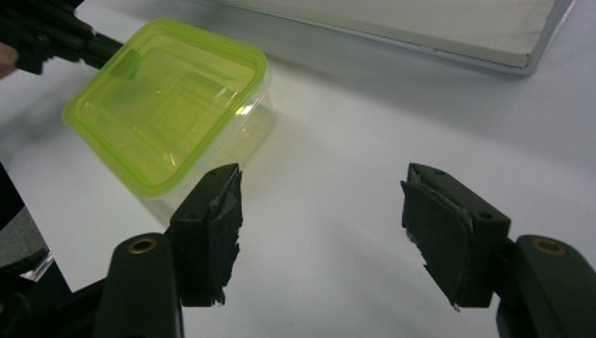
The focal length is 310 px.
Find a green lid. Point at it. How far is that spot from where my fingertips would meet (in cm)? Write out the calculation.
Where the fingertips would meet: pixel (321, 192), depth: about 11.2 cm
Green lid: pixel (149, 113), depth: about 20.3 cm
Ahead = object depth - fingertip depth = 20.3 - 11.2 = 9.1 cm
Right of the fingertips: about -10.7 cm
Down from the fingertips: about -4.6 cm
Straight-line distance = sqrt(ahead^2 + right^2 + down^2) = sqrt(9.1^2 + (-10.7)^2 + (-4.6)^2) = 14.8 cm
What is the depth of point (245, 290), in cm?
17.5
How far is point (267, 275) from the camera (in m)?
0.175
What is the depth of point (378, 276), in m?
0.154
